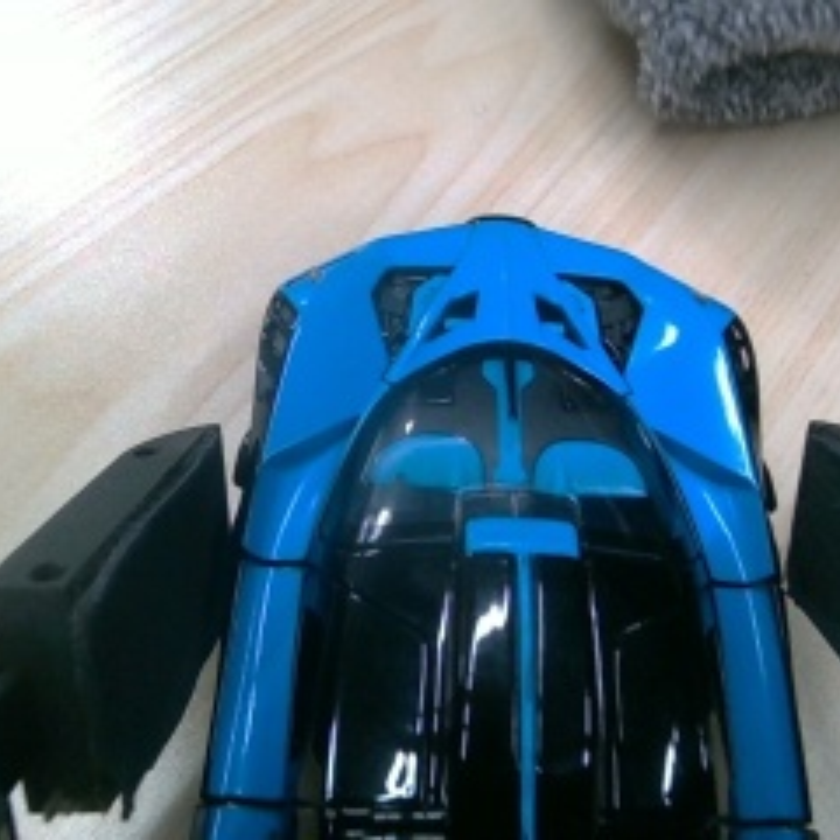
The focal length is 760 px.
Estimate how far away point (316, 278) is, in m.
0.10
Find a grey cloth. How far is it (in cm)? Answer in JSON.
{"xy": [743, 61], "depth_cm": 15.0}
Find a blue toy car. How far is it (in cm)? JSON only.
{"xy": [505, 652], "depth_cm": 7.0}
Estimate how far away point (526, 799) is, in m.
0.07
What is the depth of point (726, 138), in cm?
16.1
